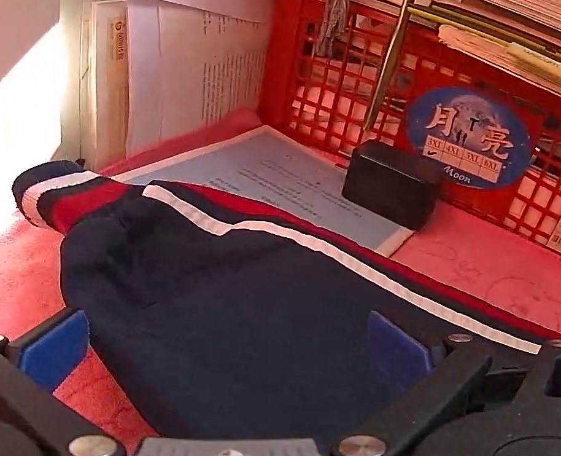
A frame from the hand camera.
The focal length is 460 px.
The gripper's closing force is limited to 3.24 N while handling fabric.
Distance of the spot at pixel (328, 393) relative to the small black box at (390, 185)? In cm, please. about 17.7 cm
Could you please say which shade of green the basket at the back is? It's red, not green.
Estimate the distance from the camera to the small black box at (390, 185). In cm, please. about 31.2 cm
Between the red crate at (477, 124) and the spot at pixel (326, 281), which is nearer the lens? the spot at pixel (326, 281)
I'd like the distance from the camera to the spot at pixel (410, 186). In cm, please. about 30.5 cm
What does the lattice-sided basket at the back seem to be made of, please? It seems to be made of plastic.
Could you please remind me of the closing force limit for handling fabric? The closing force limit is 3.24 N.
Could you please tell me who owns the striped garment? I'm sorry, but the photo can't tell me who owns it.
